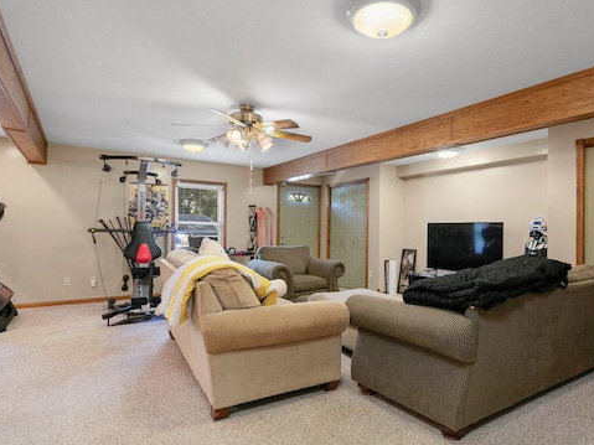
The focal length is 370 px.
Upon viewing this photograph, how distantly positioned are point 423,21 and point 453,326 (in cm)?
171

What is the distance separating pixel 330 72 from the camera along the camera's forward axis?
9.24 feet

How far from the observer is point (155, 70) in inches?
115

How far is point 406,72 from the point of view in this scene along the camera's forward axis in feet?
8.98

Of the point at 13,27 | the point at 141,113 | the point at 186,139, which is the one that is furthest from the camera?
the point at 186,139

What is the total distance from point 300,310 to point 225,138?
2258mm

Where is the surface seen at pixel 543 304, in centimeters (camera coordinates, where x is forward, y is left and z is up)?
(222, -158, -52)

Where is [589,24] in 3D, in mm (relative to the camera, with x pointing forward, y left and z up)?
(1957, -1668, 1131)

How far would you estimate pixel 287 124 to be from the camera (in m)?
3.50

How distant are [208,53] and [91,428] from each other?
2457 millimetres

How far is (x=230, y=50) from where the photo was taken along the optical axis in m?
2.55

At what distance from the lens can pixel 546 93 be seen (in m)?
2.74

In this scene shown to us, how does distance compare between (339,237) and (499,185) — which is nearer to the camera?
(499,185)

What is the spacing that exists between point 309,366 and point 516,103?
2.69 meters

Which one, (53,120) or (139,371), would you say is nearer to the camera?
(139,371)

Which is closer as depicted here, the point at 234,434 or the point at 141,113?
the point at 234,434

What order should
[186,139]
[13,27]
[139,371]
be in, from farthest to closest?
[186,139] → [139,371] → [13,27]

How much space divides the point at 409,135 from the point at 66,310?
5106 mm

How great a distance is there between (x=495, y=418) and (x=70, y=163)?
244 inches

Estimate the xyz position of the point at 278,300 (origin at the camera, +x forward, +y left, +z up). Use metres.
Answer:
(2.94, 0.14, -0.62)

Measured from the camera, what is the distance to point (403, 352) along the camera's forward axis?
2209 millimetres

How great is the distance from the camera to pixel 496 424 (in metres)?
2.08

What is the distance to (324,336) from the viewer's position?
254 centimetres
